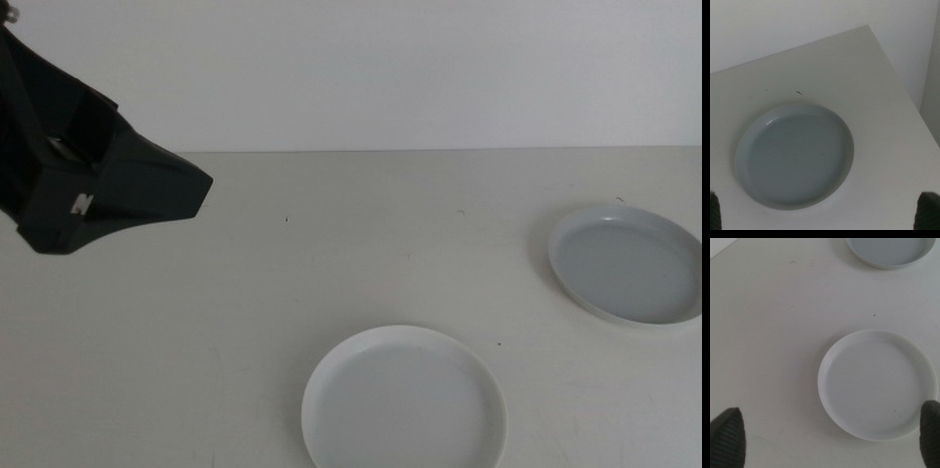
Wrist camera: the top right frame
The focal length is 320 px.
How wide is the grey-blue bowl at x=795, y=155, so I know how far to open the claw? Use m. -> Somewhere near 0.182 meters.
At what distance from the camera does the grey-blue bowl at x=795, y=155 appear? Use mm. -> Close to 501 millimeters.
